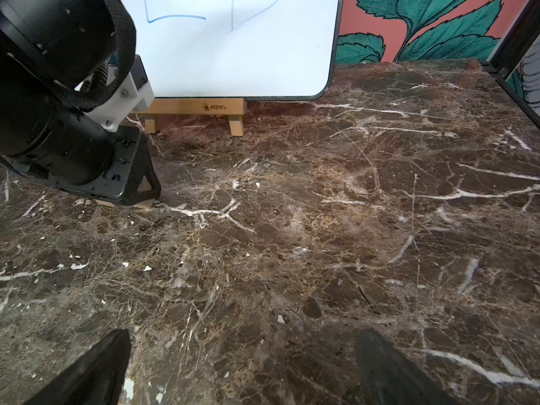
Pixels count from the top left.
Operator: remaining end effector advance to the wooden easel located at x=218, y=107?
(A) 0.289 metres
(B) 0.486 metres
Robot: (A) 0.289 metres
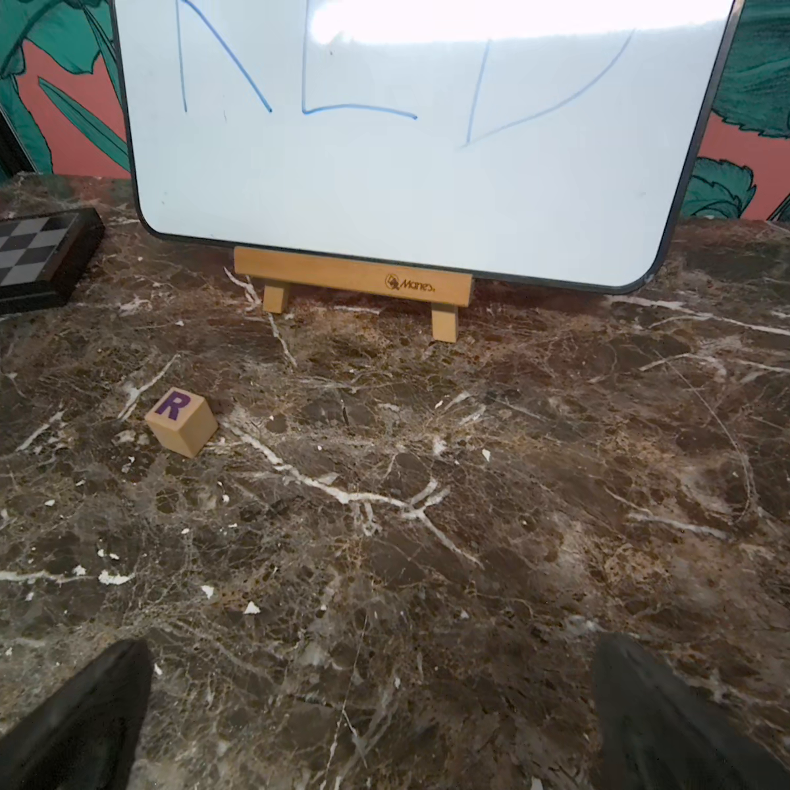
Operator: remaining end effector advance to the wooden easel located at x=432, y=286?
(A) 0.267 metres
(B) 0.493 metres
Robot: (A) 0.267 metres
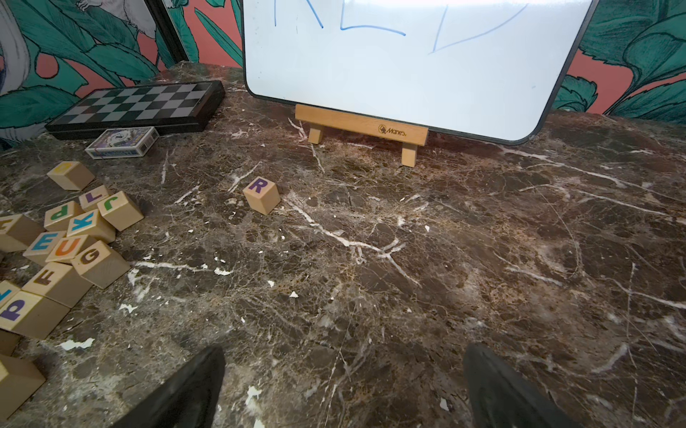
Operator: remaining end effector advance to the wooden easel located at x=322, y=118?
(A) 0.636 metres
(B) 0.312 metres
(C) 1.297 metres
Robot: (B) 0.312 metres
